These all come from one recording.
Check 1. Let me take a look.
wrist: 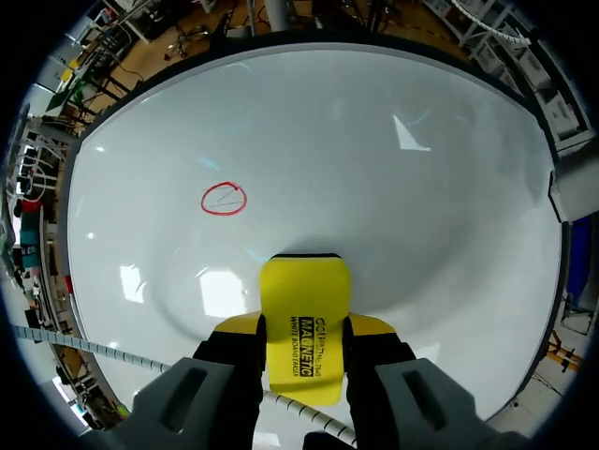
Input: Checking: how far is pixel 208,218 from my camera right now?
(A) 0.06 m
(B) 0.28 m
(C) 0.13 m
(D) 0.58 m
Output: (C) 0.13 m
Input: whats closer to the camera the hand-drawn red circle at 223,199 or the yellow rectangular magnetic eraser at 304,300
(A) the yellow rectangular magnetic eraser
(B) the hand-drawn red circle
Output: (A) the yellow rectangular magnetic eraser
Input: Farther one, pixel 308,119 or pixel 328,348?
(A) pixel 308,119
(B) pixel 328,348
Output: (A) pixel 308,119
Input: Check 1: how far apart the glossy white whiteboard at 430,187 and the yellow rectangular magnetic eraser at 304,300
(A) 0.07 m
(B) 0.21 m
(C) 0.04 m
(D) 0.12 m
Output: (D) 0.12 m
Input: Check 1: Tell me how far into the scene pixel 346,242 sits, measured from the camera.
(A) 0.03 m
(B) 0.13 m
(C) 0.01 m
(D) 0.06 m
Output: (B) 0.13 m
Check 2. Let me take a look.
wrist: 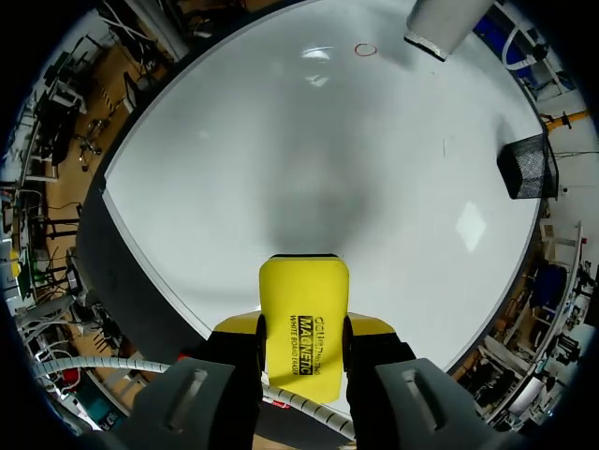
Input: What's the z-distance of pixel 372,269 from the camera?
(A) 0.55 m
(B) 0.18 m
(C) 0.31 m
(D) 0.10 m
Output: (B) 0.18 m
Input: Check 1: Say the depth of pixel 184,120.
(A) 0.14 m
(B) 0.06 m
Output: (A) 0.14 m
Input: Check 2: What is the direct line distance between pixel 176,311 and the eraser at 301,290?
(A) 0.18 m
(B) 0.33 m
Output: (A) 0.18 m
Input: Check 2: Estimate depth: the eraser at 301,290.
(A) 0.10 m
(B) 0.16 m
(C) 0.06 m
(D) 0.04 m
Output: (A) 0.10 m
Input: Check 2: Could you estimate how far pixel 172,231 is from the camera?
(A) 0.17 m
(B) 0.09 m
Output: (A) 0.17 m
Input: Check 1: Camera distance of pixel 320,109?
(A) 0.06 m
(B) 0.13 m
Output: (B) 0.13 m
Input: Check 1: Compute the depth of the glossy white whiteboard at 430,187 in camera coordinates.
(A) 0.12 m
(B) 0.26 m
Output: (A) 0.12 m
